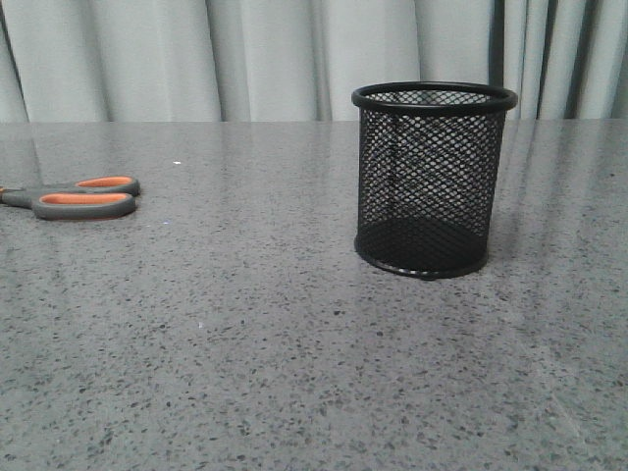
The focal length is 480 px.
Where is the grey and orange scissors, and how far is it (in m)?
(88, 198), 0.371 m
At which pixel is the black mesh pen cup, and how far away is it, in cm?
(429, 173), 24.9 cm
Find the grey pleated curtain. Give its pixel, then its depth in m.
(61, 60), 0.637 m
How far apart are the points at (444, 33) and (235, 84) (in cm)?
30.3
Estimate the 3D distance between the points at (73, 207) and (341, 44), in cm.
42.3
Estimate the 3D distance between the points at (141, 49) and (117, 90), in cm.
7.0
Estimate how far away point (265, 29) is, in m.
0.623
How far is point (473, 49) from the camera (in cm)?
66.6
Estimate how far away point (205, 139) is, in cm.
68.1
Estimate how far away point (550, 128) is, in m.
0.698
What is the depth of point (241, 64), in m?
0.681
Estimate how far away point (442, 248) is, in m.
0.263
